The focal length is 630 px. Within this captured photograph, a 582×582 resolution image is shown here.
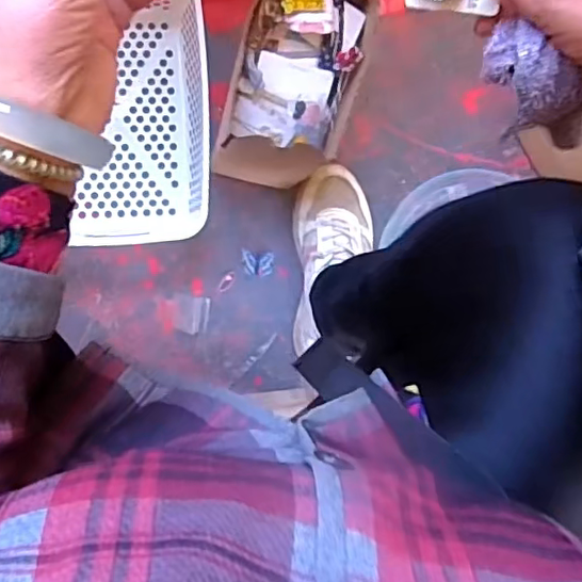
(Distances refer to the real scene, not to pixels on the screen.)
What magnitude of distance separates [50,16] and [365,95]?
65.7 centimetres

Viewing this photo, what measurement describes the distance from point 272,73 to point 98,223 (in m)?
0.27

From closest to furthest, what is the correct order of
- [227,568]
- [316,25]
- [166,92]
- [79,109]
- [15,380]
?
[227,568] < [79,109] < [15,380] < [316,25] < [166,92]

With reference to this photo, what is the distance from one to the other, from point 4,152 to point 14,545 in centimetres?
13.3

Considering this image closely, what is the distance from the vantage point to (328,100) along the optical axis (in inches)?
25.30

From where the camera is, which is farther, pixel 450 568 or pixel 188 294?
pixel 188 294

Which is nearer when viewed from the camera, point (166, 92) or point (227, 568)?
point (227, 568)

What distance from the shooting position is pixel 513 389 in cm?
38.6

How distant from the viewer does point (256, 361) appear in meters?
0.80

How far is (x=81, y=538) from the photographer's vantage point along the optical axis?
20.6 centimetres

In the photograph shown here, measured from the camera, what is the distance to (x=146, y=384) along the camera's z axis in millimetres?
410

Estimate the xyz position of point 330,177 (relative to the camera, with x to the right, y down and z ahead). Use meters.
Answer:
(0.045, -0.141, 0.775)

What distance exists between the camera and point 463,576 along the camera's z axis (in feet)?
0.79

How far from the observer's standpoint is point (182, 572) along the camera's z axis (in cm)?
19.5

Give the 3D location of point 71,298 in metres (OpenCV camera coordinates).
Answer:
(-0.259, 0.008, 0.724)

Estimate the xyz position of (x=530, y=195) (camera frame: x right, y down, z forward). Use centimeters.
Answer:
(13.8, -5.8, 38.5)

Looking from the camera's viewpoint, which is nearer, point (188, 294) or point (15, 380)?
point (15, 380)

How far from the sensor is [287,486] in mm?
245

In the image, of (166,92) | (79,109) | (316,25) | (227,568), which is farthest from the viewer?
(166,92)

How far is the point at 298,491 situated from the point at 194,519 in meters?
0.04

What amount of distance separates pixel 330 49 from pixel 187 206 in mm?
249

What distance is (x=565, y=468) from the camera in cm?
37.8

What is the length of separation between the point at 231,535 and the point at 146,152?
598mm
